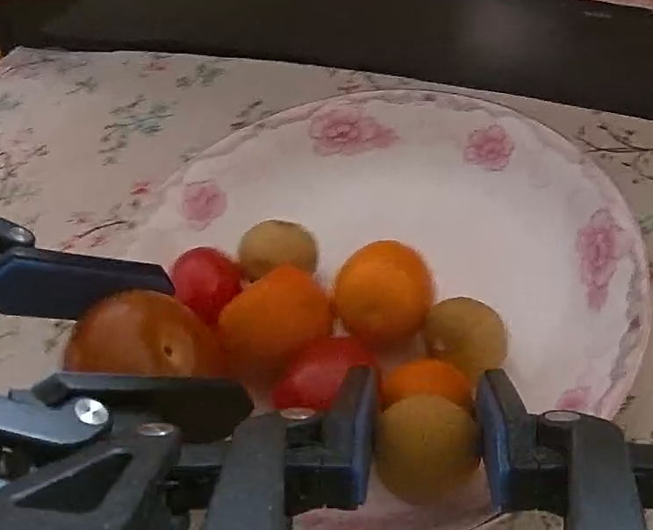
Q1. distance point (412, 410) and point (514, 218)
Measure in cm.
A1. 11.4 centimetres

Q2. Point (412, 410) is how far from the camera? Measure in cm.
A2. 13.6 centimetres

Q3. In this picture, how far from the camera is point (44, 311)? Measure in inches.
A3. 6.5 inches

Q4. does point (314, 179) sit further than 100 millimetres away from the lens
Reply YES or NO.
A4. YES

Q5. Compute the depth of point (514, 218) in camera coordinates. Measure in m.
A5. 0.227 metres

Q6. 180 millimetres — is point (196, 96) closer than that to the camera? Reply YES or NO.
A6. NO

